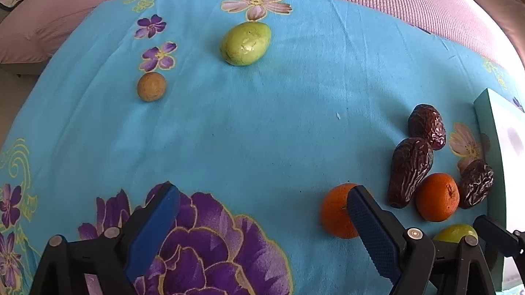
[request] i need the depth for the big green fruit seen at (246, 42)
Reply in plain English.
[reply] The distance from the camera to the big green fruit seen at (246, 42) is 18.5 centimeters.
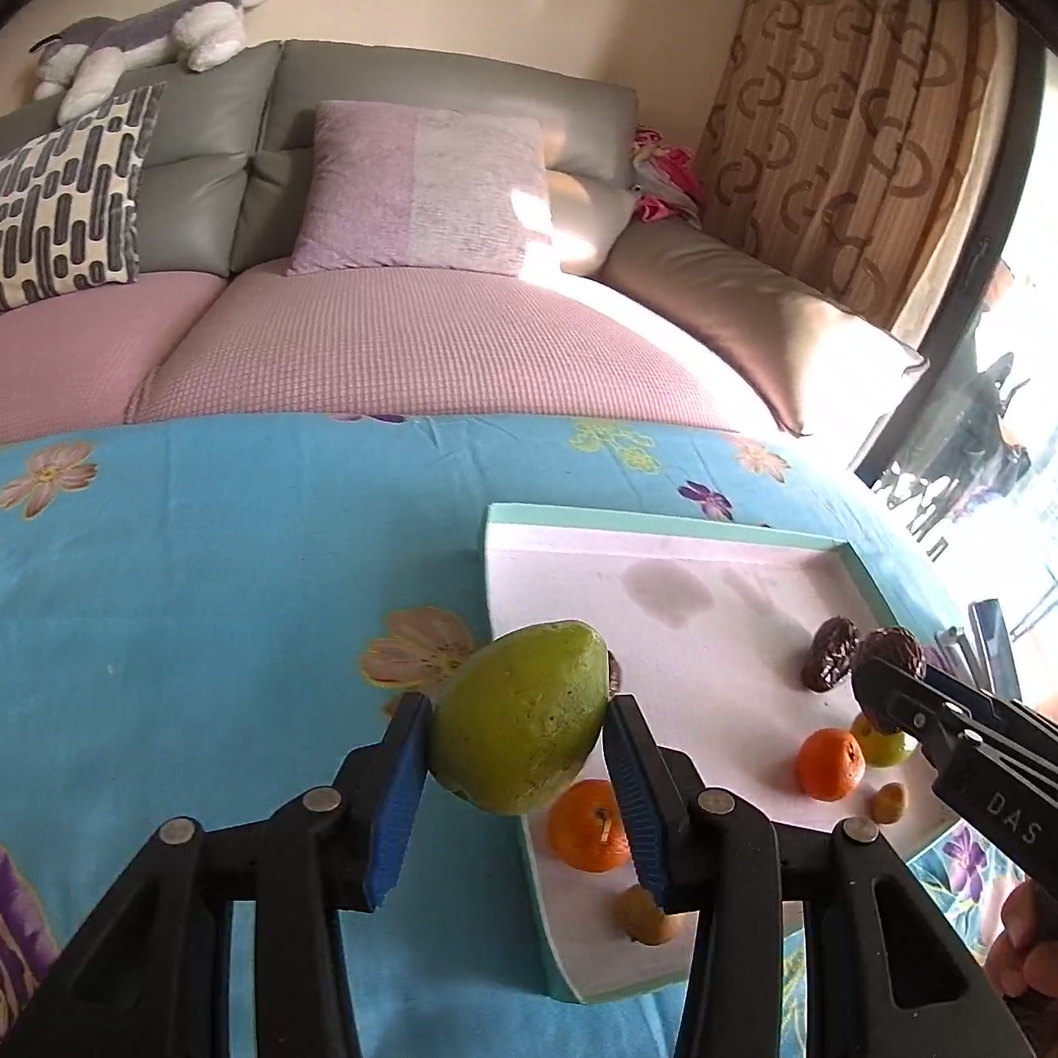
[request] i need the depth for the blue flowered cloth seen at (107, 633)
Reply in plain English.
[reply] The distance from the camera to the blue flowered cloth seen at (107, 633) is 18.5 centimeters.
